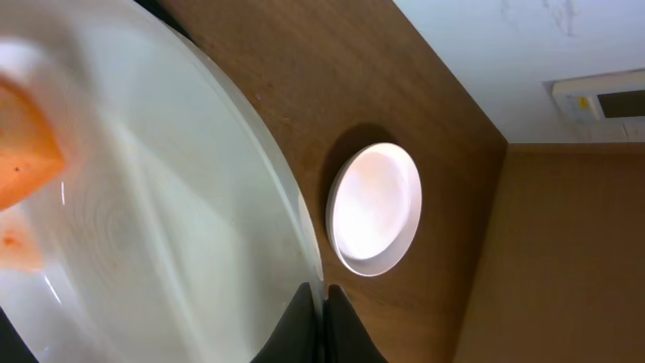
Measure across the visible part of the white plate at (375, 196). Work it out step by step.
Real size ≈ 18.6 cm
Edges: (373, 145), (373, 275)
Size in the image = 275 - 145 = 130 px
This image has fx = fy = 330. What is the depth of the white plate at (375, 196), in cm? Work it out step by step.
Distance = focal length × real size / size in the image = 330 × 18.6 / 130 = 47.2 cm
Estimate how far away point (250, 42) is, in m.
0.34
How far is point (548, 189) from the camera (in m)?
0.68
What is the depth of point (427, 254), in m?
0.58
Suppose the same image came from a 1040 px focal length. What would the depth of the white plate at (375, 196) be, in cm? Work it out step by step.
Distance = focal length × real size / size in the image = 1040 × 18.6 / 130 = 148.8 cm
